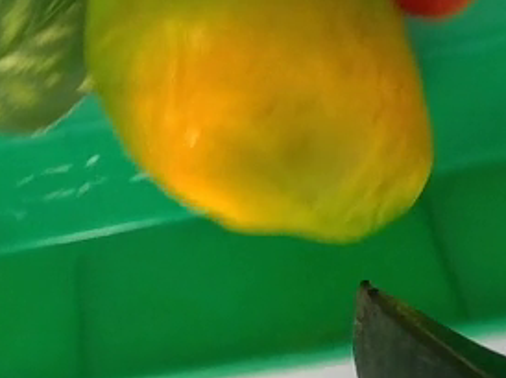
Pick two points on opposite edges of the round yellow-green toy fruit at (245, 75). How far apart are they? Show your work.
True size ~ 6.0 cm
Edge pixels: (121, 137), (392, 2)
Apparent size = sqrt((392 - 121)**2 + (137 - 2)**2) = 303 px
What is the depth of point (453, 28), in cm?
20.2
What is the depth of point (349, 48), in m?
0.131
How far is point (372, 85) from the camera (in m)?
0.136
